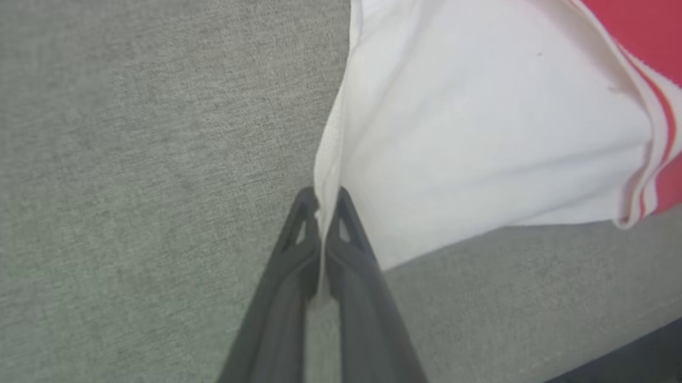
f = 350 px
How far is it from the white sleeve at (492, 125) over to pixel (197, 138) (cm)? Just the number.
=> 11.9
Work out how far pixel (80, 188) is from the camera's viewpoint. [cm] Just the number.
=> 13.6
What distance separates the white sleeve at (492, 125) from the camera (cm)? Just the number.
=> 14.1
How far does the camera sit from pixel (334, 31) (cm)? Just the number.
=> 14.8
distance from camera to pixel (64, 268) (cm)? Just the number.
=> 13.3
Taking 10 cm as the threshold, is pixel (674, 41) beyond it from the camera?
=> Yes
Pixel (197, 138) is how far from the camera (cm)? Just the number.
=> 14.0
